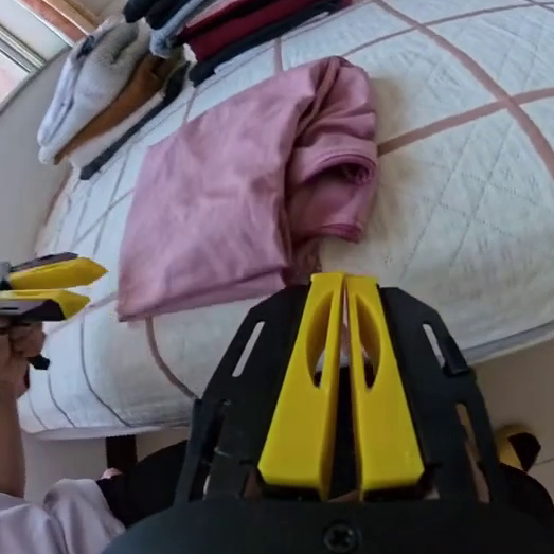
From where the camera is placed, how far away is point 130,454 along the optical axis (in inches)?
46.89

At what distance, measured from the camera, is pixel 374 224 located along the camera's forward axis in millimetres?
199

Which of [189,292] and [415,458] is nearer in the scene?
[415,458]

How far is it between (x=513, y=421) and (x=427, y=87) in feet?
2.303

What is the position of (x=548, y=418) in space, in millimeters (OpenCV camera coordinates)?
(611, 315, 433)

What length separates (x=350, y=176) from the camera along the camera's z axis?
0.649 feet

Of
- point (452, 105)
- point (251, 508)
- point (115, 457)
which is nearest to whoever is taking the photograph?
point (251, 508)

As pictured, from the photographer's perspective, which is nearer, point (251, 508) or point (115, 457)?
point (251, 508)

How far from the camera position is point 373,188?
195mm

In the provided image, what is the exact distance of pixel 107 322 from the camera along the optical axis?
360 millimetres

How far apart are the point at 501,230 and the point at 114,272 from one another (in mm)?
433

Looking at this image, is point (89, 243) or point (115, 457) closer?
point (89, 243)

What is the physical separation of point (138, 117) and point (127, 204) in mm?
307

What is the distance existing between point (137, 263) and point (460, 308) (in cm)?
31.2

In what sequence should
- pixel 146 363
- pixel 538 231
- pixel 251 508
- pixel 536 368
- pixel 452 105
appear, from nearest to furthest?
pixel 251 508 < pixel 538 231 < pixel 452 105 < pixel 146 363 < pixel 536 368

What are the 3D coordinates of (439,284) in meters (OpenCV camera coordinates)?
(0.107, 0.003, 0.179)

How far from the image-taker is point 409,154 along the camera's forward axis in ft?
0.659

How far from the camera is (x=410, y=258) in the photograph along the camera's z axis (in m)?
0.183

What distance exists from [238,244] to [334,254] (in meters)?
0.068

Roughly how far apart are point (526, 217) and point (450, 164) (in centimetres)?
6.5

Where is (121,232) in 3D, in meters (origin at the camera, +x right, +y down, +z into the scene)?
(-0.237, -0.071, 0.430)

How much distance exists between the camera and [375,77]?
0.258 meters

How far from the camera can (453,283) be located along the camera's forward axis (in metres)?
0.175
